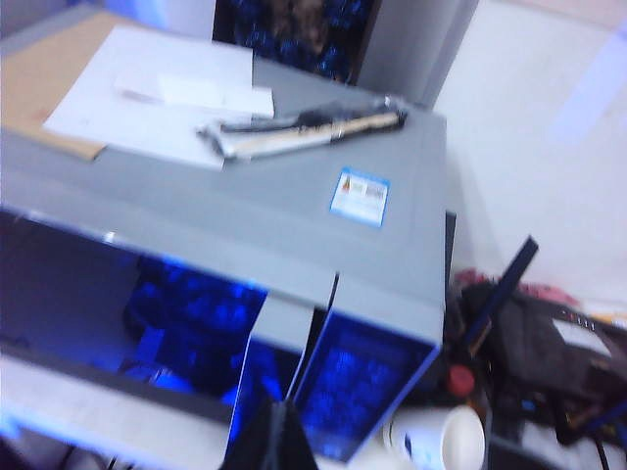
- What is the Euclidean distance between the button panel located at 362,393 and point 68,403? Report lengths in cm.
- 32.8cm
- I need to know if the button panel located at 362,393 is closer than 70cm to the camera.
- yep
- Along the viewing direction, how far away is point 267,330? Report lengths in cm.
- 27.9cm
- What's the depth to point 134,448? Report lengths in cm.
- 45.7cm
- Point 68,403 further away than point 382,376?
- yep
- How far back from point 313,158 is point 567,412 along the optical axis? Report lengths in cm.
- 9.7cm
